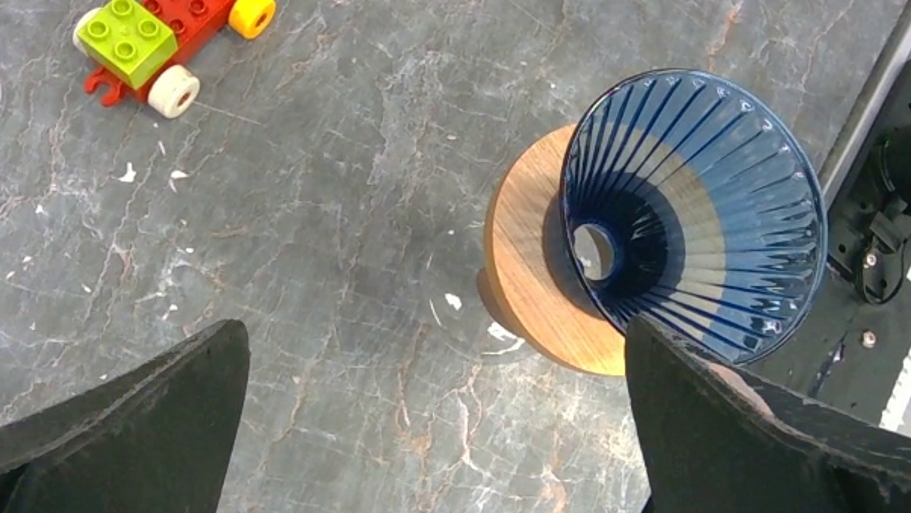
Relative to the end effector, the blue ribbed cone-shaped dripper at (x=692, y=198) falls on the right.
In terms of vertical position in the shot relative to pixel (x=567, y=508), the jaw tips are further up.
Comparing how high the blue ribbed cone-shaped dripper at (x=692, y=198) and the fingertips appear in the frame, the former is higher.
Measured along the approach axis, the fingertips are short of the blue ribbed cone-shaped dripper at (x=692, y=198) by 9.1 cm.
